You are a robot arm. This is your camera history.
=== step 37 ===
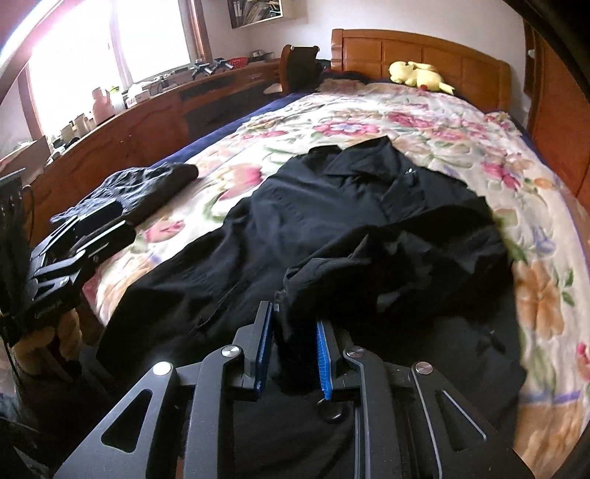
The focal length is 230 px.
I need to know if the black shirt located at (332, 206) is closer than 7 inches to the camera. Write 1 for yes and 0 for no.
0

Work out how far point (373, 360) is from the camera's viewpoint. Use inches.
~2.8 inches

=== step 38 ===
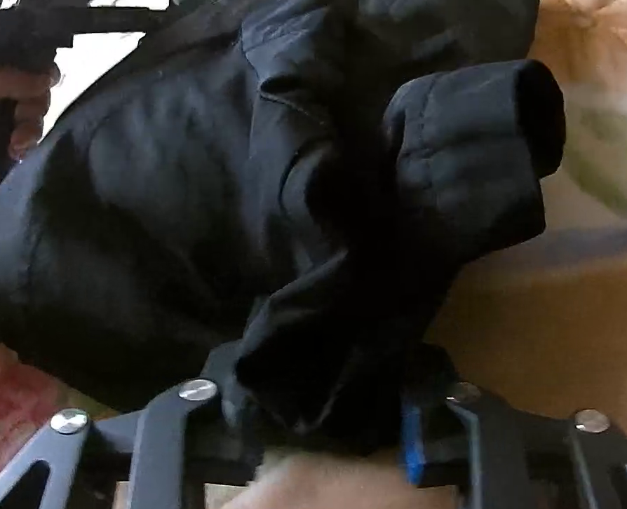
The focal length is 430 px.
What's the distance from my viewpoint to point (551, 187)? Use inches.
~5.9 inches

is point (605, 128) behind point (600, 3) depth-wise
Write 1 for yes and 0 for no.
0

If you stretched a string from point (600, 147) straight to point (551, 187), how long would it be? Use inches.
~1.3 inches

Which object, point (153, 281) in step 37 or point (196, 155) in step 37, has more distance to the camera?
Point (196, 155) in step 37

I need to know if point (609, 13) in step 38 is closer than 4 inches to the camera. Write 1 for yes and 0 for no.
0

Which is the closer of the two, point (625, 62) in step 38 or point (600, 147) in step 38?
Point (600, 147) in step 38

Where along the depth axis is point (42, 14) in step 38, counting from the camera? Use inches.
~8.1 inches

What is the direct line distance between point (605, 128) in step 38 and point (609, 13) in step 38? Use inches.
~5.5 inches

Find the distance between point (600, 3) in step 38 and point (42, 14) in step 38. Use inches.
~15.0 inches

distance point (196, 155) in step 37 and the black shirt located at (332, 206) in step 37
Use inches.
~19.6 inches

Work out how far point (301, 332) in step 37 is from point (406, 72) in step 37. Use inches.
~63.6 inches

